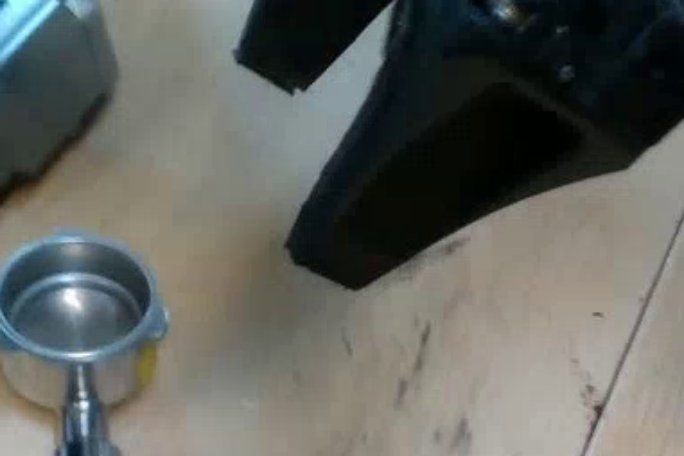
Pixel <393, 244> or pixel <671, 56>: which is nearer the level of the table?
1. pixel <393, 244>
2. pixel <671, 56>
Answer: 1
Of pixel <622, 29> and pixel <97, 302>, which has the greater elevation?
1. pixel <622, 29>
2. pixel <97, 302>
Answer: 1
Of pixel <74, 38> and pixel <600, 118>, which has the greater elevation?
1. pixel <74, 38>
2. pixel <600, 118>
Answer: 2
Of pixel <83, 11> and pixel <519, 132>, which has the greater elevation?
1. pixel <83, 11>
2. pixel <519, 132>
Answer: 2
